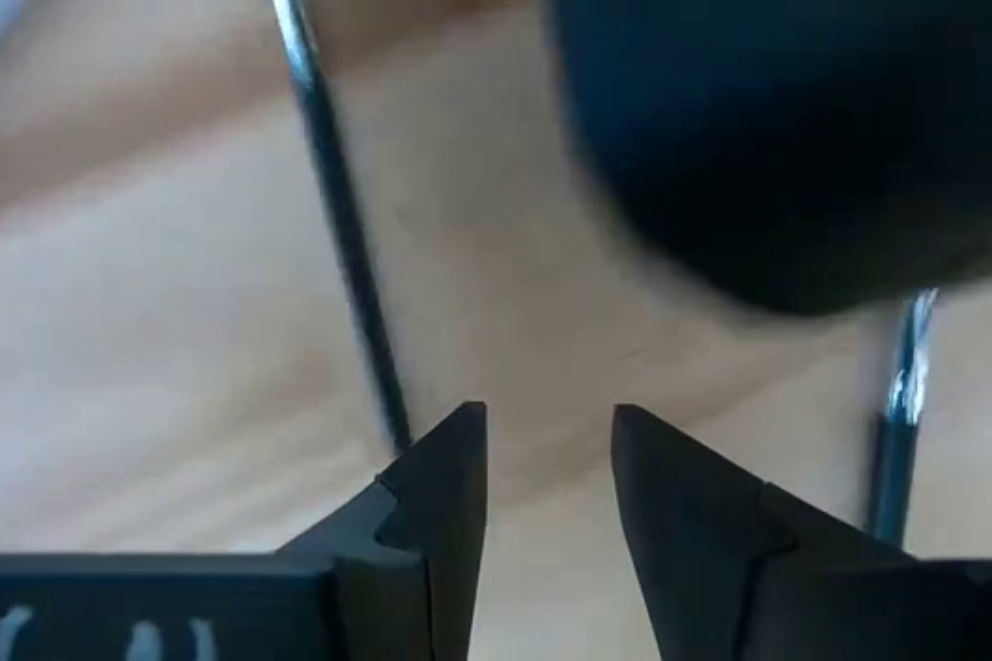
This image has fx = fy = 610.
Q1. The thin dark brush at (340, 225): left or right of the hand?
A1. left

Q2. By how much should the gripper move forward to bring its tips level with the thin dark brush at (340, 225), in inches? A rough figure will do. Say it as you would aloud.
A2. one inch

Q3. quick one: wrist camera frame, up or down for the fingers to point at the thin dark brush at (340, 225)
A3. up

